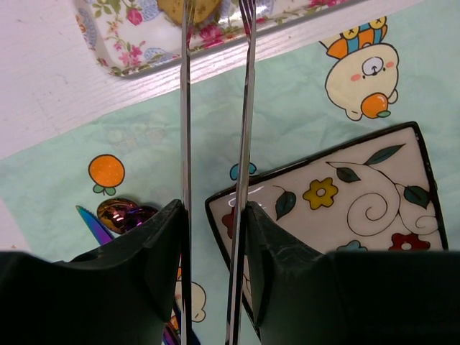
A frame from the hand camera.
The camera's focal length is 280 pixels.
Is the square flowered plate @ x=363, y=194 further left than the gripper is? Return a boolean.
False
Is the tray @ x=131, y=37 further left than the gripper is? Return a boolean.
True
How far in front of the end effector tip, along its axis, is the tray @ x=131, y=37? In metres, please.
0.165
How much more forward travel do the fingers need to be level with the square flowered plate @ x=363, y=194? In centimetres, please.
8.1
